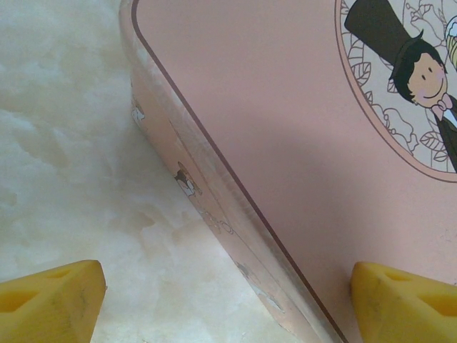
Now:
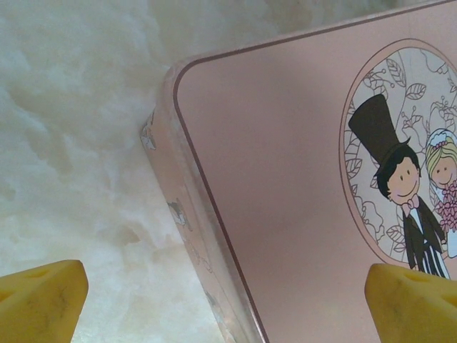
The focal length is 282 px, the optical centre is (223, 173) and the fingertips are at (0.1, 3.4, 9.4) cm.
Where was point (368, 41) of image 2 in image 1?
out of view
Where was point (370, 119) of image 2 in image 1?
[369, 17]
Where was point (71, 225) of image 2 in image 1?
[80, 219]
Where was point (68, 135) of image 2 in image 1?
[58, 128]
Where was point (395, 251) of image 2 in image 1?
[436, 160]
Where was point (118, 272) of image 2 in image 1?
[139, 260]
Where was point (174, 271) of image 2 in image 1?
[199, 249]
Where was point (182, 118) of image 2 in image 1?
[148, 46]
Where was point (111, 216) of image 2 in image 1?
[118, 203]
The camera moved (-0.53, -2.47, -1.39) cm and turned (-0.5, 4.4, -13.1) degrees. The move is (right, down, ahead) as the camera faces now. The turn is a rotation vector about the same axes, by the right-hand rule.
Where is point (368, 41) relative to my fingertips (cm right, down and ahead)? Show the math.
Match in image 1: out of view, so can't triangulate
Estimated depth ≈ 13.1 cm
Right of the camera = (x − centre x) × depth ÷ focal length = (368 − 223) × 13.1 ÷ 282 = 6.7 cm
Down from the camera = (y − centre y) × depth ÷ focal length = (41 − 173) × 13.1 ÷ 282 = -6.1 cm
From the fingertips = (right, down, depth) − fingertips = (6.7, -6.1, 13.1) − (0.1, 3.4, 9.4) = (6.6, -9.5, 3.7) cm
Between the fingers? no
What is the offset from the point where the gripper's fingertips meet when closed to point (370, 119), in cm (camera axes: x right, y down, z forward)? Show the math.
Match in image 1: (369, 17)
Lens distortion: small
Corrected for the turn = (369, 17) rotated by (0.5, -4.4, 13.1) degrees = (373, 54)
Shift in y = 54 − 119 = -65 px
Pixels from centre = 54 − 173 = -119 px
Depth = (focal length × move down − pixels from centre × move ahead) ÷ shift = (282 × (-2.47) − (-119) × (-1.39)) ÷ (-65) = (-696.54 − 165.41) ÷ (-65) = -861.95 ÷ (-65) = 13.3 cm
Right of the camera = (x − centre x) × depth ÷ focal length = (370 − 223) × 13.3 ÷ 282 = 6.9 cm
Down from the camera = (y − centre y) × depth ÷ focal length = (119 − 173) × 13.3 ÷ 282 = -2.5 cm
From the fingertips = (right, down, depth) − fingertips = (6.9, -2.5, 13.3) − (0.1, 3.4, 9.4) = (6.8, -5.9, 3.9) cm
Between the fingers? no
